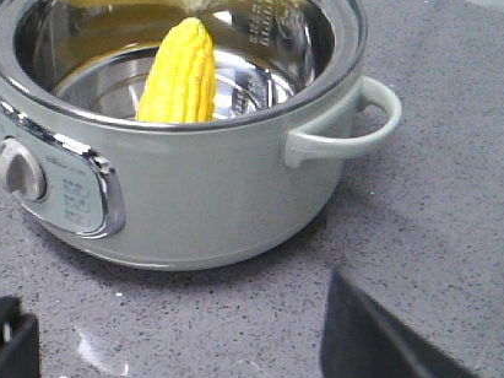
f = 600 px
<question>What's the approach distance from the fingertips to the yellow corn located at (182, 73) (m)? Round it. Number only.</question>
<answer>0.30</answer>
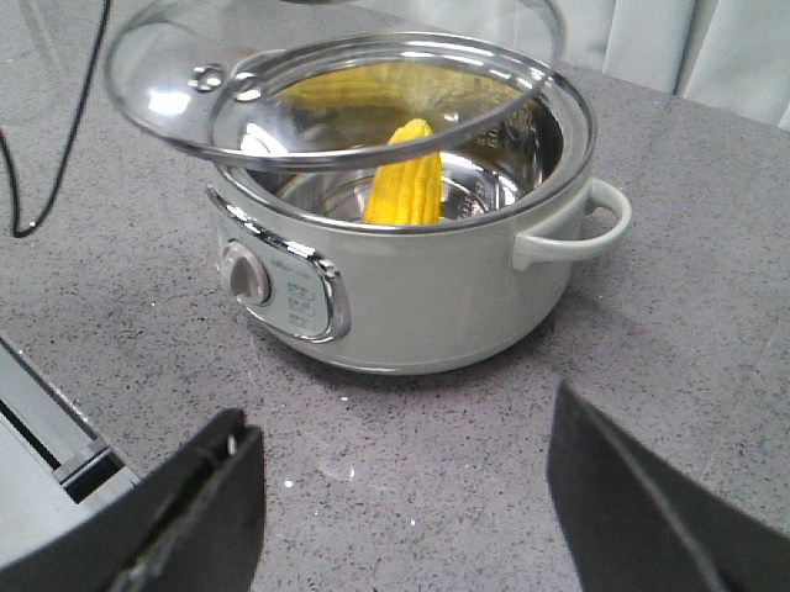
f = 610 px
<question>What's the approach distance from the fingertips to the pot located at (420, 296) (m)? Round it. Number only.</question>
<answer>0.20</answer>
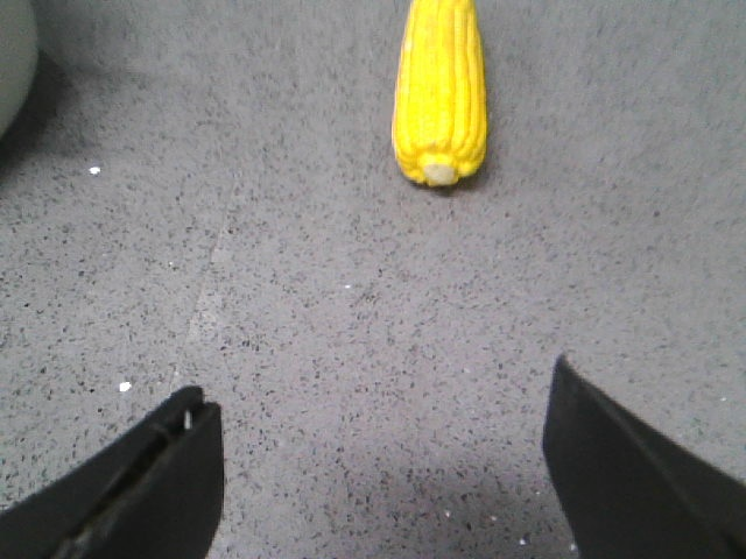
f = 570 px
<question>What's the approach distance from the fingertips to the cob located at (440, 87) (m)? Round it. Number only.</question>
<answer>0.23</answer>
